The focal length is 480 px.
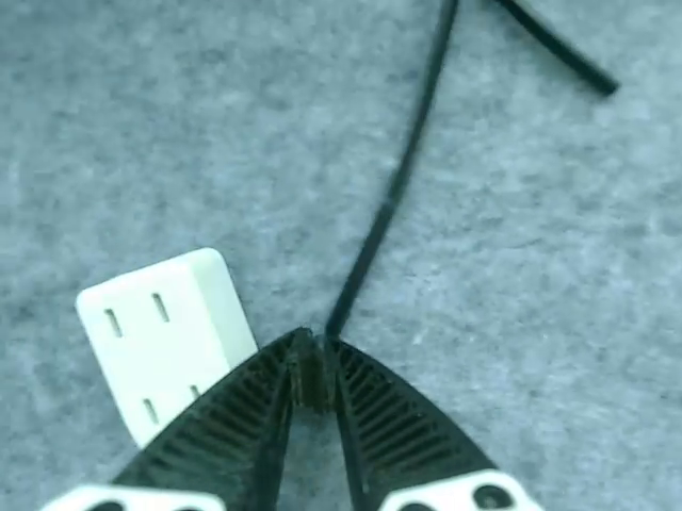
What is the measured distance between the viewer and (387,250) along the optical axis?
0.122m

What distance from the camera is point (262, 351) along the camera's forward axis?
0.370ft

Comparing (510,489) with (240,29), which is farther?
(240,29)

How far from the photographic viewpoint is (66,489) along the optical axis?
13.3cm

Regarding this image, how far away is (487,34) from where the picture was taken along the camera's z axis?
11.8 centimetres

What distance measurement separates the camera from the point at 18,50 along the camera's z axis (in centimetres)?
13.0

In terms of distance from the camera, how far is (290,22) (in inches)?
4.83

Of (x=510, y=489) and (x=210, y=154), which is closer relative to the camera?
(x=510, y=489)

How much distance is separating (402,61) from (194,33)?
5.4 centimetres

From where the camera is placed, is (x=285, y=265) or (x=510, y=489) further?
(x=285, y=265)

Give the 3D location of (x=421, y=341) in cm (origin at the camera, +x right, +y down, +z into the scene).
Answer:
(1.7, 2.2, 12.1)

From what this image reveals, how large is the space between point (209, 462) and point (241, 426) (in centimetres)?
1.0

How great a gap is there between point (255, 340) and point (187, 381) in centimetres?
2.0

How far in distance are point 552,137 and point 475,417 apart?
0.235 feet

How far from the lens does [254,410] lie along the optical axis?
0.097 metres

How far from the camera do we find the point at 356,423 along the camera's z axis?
96 mm

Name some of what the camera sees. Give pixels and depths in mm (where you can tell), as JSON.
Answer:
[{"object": "outlet", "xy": [161, 336], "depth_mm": 115}, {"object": "thin black cord", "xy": [401, 180]}]

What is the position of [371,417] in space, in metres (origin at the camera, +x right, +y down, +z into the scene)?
(0.003, 0.033, 0.097)
